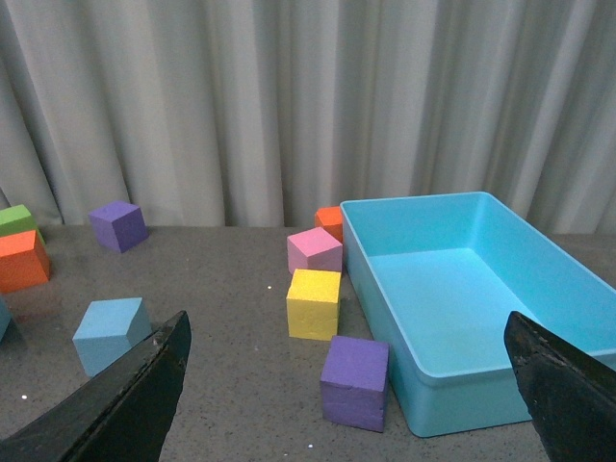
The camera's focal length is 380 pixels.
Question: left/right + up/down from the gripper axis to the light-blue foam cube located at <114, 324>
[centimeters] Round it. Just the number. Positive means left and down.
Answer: (+22, +22)

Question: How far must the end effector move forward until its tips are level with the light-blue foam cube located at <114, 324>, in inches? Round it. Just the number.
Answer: 9

